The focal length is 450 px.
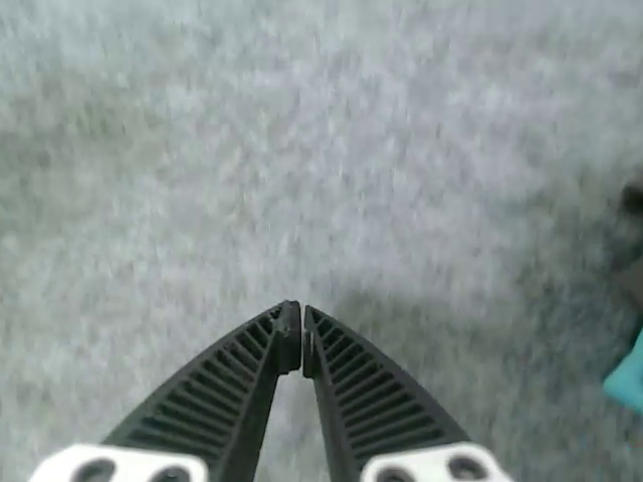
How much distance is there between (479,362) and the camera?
149mm

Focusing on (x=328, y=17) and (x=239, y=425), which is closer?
(x=239, y=425)

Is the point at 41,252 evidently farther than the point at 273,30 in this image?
No

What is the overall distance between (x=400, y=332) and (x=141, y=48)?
150 millimetres

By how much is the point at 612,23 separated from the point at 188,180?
7.18 inches

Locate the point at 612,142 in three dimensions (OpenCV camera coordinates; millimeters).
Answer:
(105, -37, 170)

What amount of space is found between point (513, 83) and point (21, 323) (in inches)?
7.79

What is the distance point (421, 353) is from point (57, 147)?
5.97 inches

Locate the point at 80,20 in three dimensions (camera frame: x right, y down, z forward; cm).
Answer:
(-10.3, -9.1, 18.6)

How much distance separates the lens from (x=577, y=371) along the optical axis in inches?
5.82

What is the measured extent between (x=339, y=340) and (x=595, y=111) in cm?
13.8

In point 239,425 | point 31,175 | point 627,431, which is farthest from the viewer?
point 31,175

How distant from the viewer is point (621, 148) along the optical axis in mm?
170

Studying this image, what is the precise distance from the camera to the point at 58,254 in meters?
0.158

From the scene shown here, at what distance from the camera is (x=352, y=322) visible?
0.499 feet

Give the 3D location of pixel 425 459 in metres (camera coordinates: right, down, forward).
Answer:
(0.015, 0.036, 0.074)

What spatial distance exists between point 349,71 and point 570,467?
15.7cm

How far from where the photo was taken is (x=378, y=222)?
0.531ft

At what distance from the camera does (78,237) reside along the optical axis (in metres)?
0.160

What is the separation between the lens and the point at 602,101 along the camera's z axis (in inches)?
6.91

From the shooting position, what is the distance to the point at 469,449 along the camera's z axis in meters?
0.077

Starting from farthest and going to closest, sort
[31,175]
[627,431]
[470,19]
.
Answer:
1. [470,19]
2. [31,175]
3. [627,431]

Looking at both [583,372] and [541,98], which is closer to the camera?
[583,372]
